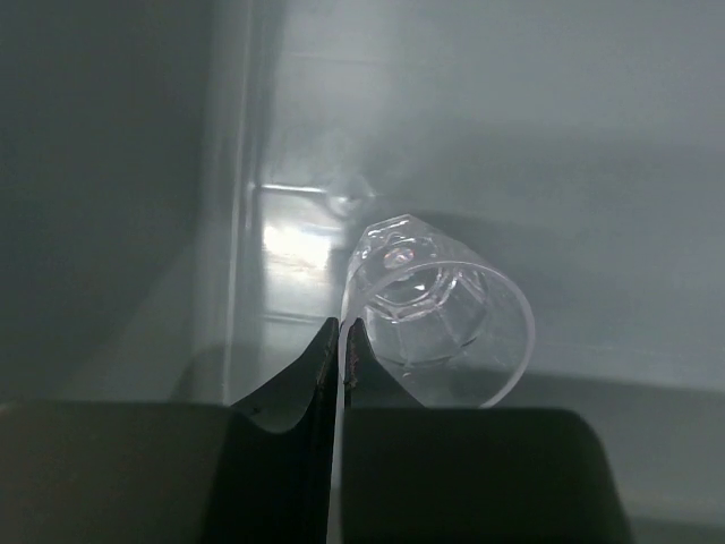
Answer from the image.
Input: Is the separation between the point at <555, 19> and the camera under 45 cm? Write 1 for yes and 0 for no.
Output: 1
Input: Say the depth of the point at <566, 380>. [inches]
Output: 9.6 in.
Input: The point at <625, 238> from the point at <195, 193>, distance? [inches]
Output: 8.8 in.
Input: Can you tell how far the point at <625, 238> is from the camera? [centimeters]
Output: 23.5 cm.
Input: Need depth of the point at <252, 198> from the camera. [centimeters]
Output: 23.7 cm.
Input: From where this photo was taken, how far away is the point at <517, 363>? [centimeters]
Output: 24.4 cm.
